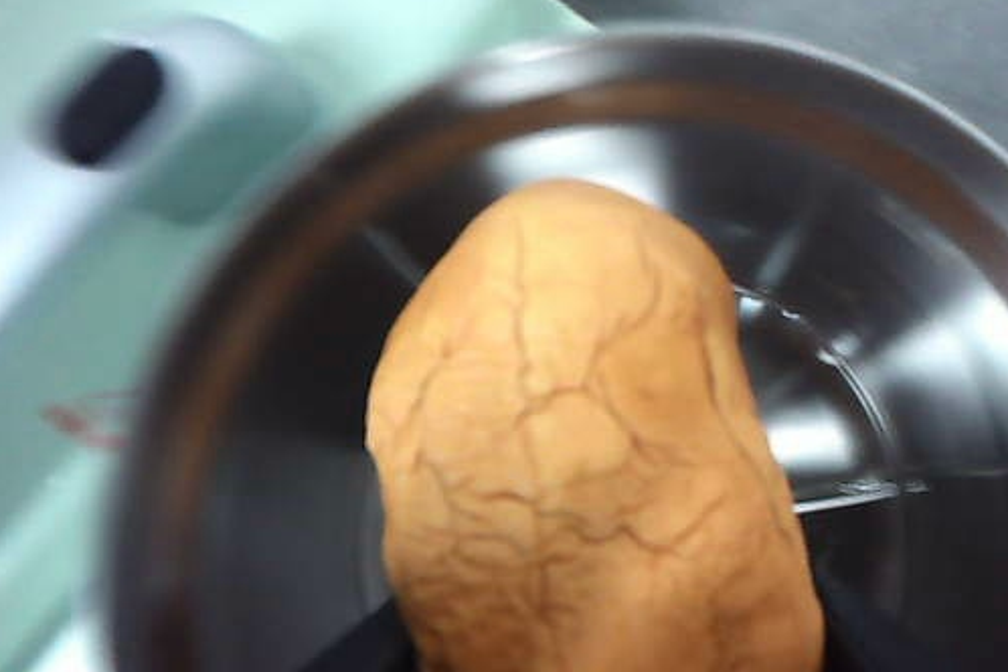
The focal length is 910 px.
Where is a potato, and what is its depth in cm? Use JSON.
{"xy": [598, 563], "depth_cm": 9.2}
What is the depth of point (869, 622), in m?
0.103
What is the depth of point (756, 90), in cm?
14.4
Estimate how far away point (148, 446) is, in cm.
12.6
